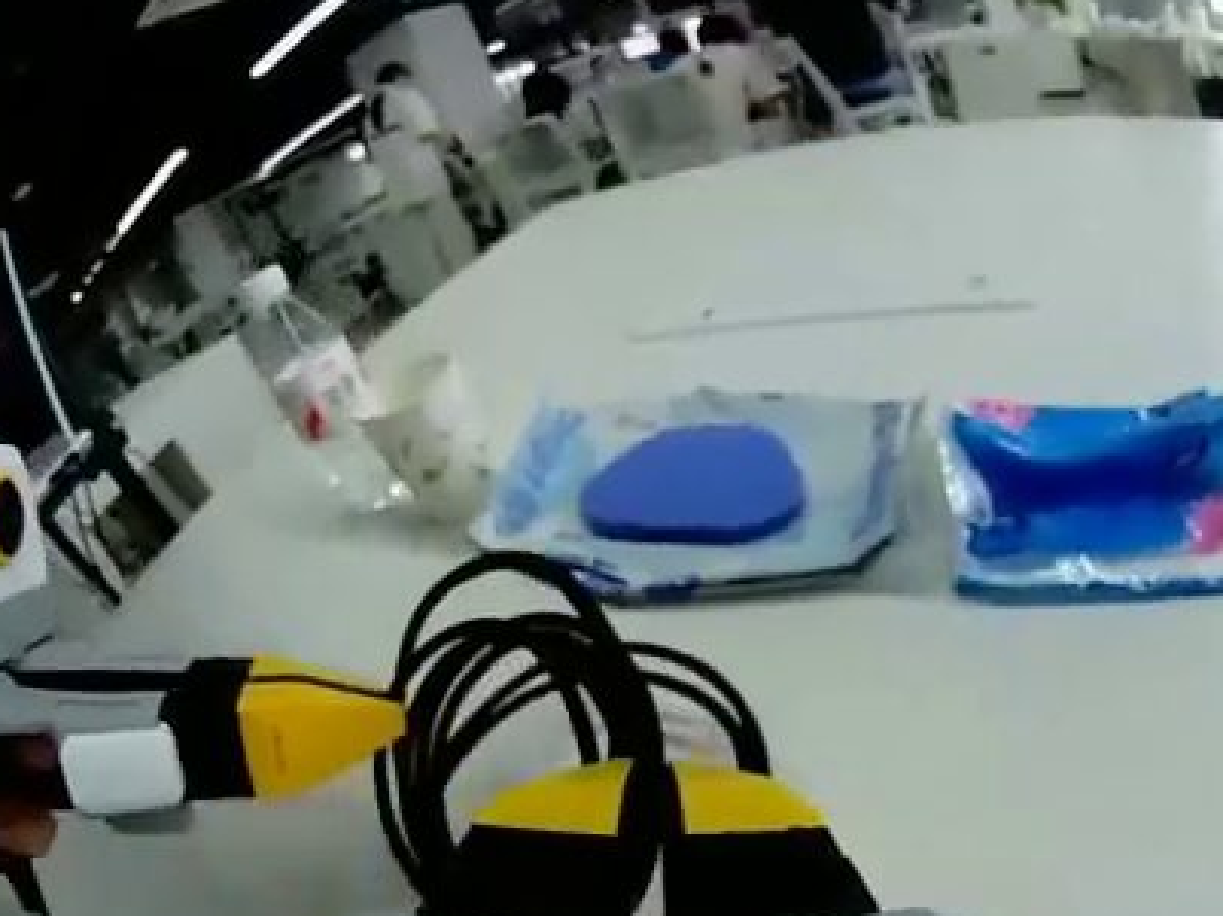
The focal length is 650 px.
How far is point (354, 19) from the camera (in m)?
4.305
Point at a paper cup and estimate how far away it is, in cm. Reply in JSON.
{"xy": [421, 421], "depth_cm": 32.4}
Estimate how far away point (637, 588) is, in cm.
26.2
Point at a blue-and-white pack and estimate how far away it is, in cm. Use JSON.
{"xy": [847, 445], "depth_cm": 27.6}
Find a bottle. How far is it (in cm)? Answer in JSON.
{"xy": [299, 348], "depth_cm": 35.1}
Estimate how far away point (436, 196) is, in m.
3.178
